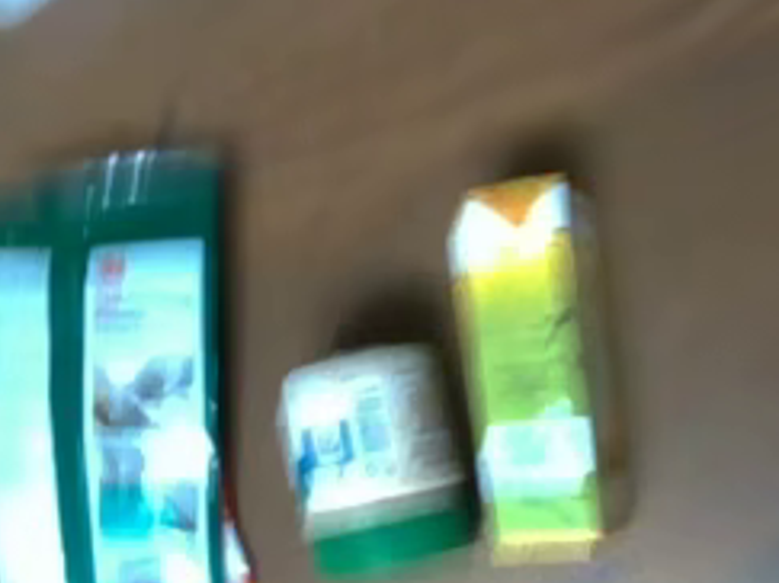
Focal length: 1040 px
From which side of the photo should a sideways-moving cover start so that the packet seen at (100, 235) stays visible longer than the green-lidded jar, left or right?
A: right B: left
A: right
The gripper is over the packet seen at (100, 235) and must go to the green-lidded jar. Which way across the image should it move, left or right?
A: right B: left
A: right
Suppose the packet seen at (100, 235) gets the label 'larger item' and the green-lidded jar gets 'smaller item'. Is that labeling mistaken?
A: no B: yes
A: no
